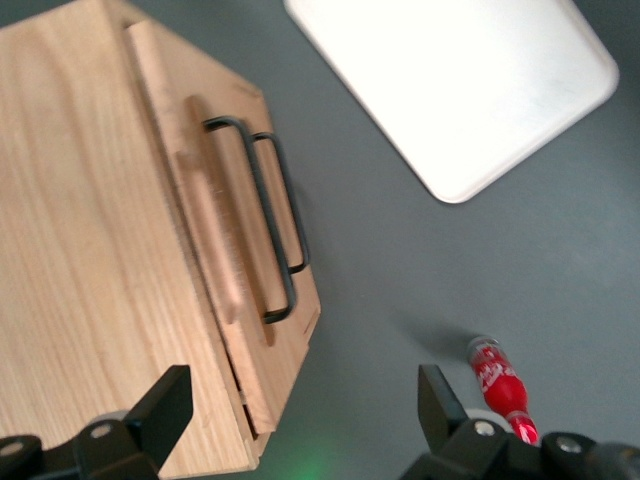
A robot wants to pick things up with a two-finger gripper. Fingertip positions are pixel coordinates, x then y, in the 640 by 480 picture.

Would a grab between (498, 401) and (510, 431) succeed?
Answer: Yes

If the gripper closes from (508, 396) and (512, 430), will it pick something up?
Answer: Yes

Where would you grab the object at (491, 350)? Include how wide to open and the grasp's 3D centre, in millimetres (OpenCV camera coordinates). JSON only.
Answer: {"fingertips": [[496, 415], [541, 407]], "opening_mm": 50, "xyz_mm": [223, 196, 439]}

